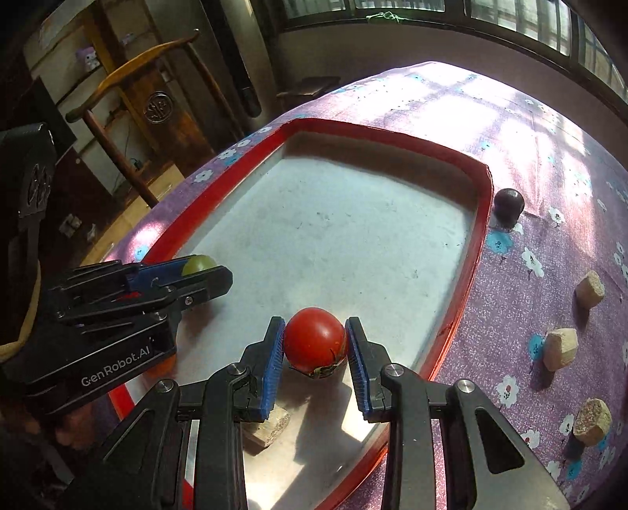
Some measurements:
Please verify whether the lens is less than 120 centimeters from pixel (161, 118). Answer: Yes.
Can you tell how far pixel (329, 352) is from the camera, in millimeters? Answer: It's 100 millimeters away.
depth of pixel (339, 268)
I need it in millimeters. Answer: I'd estimate 155 millimeters.
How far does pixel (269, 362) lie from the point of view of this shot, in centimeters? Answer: Depth: 8.5 centimeters.
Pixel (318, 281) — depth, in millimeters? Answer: The camera is 154 millimeters from pixel (318, 281).
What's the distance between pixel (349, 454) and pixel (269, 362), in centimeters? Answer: Just about 7.4 centimeters.
